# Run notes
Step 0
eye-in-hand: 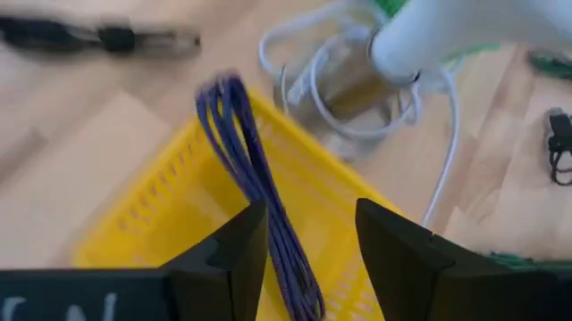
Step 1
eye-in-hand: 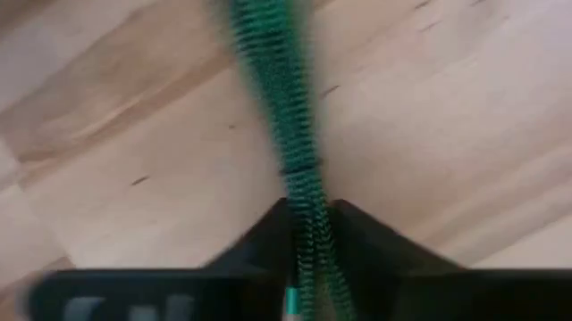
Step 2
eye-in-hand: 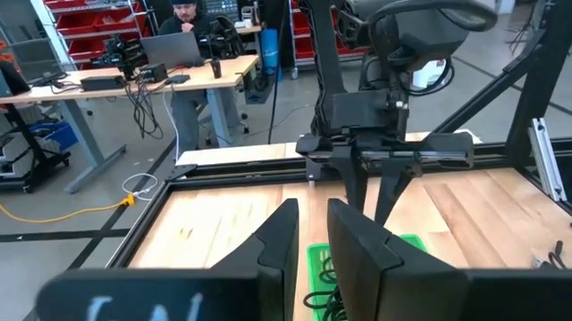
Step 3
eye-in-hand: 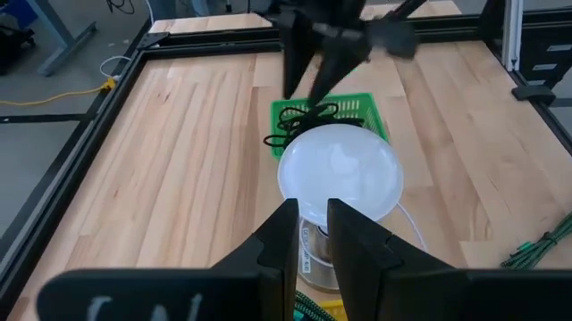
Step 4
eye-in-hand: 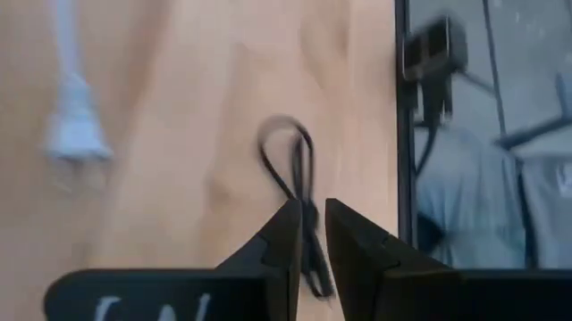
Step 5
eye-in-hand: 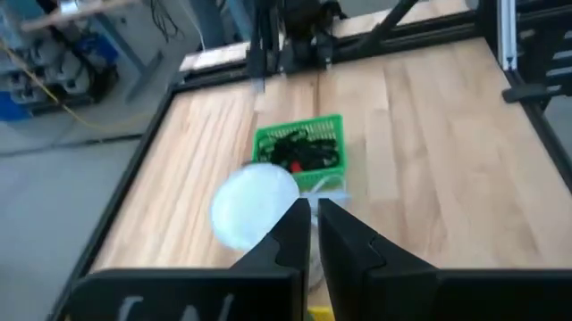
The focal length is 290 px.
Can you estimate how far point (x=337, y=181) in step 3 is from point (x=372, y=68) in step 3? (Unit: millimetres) Close to 429 millimeters.
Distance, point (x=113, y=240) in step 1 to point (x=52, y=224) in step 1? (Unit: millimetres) roughly 25 millimeters
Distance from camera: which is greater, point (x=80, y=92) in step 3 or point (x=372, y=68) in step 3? It's point (x=80, y=92) in step 3.
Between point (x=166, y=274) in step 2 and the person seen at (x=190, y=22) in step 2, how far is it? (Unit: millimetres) Best guess: 2822 millimeters.
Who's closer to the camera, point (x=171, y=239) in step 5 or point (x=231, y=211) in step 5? point (x=231, y=211) in step 5
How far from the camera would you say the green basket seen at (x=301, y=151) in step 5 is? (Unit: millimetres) It's roughly 470 millimeters from the lens.
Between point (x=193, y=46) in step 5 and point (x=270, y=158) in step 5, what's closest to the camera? Looks like point (x=270, y=158) in step 5.
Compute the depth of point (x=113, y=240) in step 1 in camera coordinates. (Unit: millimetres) I'd estimate 110 millimeters.
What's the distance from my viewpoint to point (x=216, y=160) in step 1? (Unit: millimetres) About 106 millimeters from the camera.
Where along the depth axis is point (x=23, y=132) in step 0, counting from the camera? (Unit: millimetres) It's roughly 165 millimeters from the lens.
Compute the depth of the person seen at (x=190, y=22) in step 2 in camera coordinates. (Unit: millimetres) Depth: 2446 millimeters.
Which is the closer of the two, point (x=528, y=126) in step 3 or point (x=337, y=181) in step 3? Going with point (x=337, y=181) in step 3.
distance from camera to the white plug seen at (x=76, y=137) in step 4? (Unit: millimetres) It's 135 millimeters away.
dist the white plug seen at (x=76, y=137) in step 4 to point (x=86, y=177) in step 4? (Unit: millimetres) Approximately 22 millimeters.
